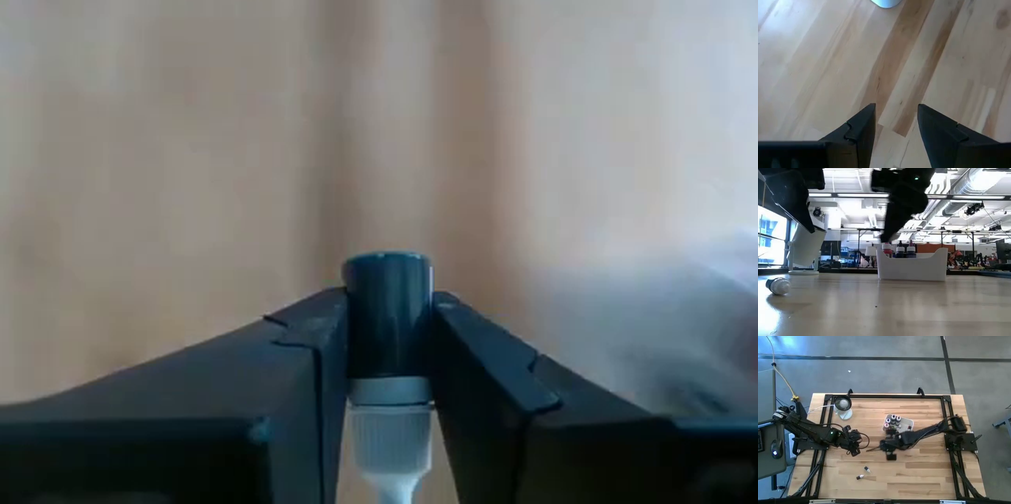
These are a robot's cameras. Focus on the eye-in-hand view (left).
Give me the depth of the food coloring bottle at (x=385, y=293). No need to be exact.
About 4 in
